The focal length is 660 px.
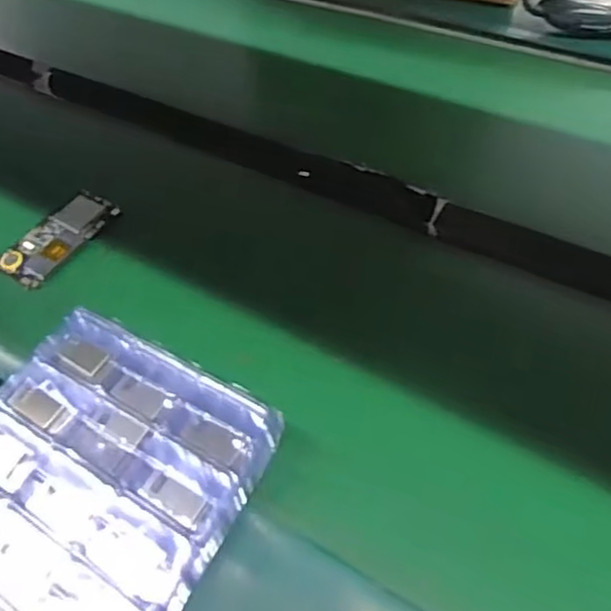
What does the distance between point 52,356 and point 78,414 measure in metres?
0.060

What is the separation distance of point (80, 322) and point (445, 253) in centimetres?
35.5

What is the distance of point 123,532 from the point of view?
0.462 meters

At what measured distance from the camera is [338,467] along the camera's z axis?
1.731 feet

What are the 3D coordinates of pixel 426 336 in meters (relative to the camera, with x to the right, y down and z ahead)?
(0.118, 0.026, 0.668)

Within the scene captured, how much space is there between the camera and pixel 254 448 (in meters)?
0.476

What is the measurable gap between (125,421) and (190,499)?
0.262 ft

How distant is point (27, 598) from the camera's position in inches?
17.09

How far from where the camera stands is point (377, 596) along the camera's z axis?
1.467ft

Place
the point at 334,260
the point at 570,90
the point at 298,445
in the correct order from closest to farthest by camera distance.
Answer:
the point at 298,445
the point at 334,260
the point at 570,90

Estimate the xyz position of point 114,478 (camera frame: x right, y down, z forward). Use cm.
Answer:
(-13.6, 11.8, 47.5)

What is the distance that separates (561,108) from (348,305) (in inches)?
18.20

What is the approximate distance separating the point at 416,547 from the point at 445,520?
3.0cm

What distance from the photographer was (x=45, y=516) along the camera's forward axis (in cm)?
46.7

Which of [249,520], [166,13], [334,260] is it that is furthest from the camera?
[166,13]

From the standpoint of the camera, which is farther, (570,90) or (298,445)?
(570,90)

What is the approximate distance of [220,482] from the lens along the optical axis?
46.4 cm

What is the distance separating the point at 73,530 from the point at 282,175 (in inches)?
15.13

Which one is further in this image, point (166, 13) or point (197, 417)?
point (166, 13)

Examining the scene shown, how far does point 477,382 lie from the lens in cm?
66.6

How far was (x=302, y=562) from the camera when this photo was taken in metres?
0.458

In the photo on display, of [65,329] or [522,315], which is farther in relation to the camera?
[522,315]

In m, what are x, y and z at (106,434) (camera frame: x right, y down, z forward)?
(-0.149, 0.093, 0.495)
